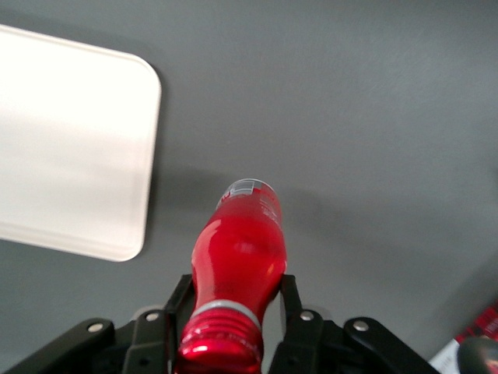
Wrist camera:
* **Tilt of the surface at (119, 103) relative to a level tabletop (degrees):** 0°
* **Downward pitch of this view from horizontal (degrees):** 73°
